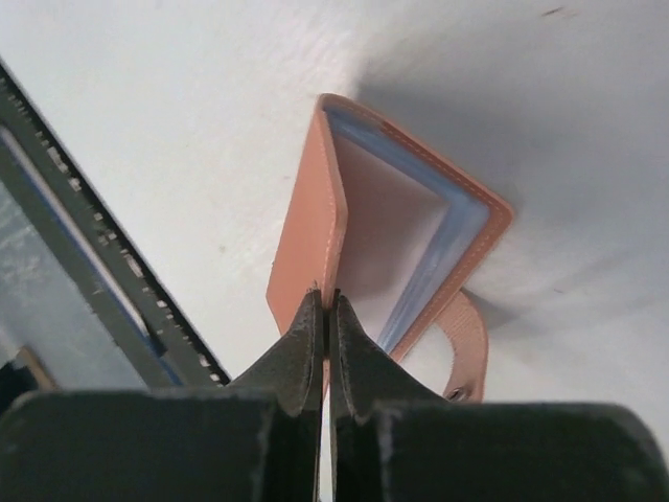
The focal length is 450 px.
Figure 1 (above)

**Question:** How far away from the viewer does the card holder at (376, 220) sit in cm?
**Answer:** I'd say 17.5 centimetres.

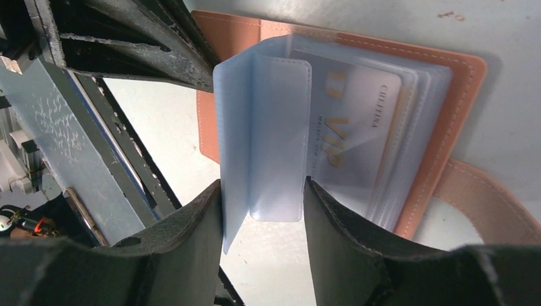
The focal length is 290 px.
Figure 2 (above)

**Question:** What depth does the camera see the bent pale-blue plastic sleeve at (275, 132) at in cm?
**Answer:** I'd say 13.5 centimetres.

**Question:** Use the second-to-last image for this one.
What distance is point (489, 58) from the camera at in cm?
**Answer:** Roughly 13.9 centimetres.

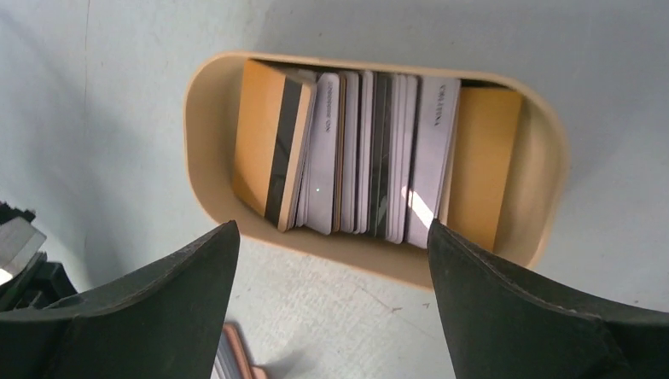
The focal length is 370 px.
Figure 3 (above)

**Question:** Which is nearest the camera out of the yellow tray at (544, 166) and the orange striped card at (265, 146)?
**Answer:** The yellow tray is closer.

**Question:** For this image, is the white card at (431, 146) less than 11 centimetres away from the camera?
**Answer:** no

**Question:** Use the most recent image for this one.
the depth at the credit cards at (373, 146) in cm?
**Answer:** 18.3 centimetres.

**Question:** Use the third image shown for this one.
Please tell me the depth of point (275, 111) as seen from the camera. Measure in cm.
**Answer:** About 19.3 centimetres.

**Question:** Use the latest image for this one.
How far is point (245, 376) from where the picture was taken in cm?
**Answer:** That's 30.7 centimetres.

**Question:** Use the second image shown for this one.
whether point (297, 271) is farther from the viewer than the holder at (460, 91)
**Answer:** yes

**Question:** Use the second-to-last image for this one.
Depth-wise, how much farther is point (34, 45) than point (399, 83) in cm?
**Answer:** It's 2.8 centimetres deeper.

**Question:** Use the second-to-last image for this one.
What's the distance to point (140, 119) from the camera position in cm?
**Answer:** Point (140, 119) sits about 28.8 centimetres away.

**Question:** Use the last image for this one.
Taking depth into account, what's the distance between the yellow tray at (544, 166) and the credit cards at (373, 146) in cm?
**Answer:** Roughly 7.7 centimetres.

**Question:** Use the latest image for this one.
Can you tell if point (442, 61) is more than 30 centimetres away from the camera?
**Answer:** no

